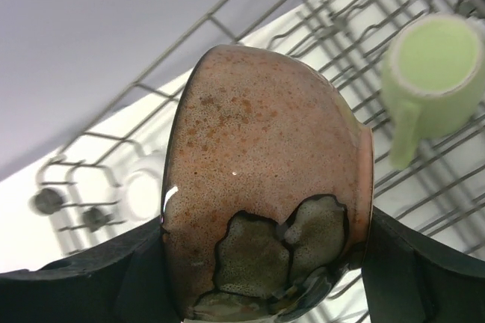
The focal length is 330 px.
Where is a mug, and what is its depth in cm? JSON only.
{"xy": [432, 72], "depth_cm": 21.1}
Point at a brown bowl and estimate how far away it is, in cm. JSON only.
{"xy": [267, 161], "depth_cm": 10.1}
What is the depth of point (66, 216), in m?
0.475
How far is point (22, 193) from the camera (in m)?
0.515
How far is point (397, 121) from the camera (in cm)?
24.3
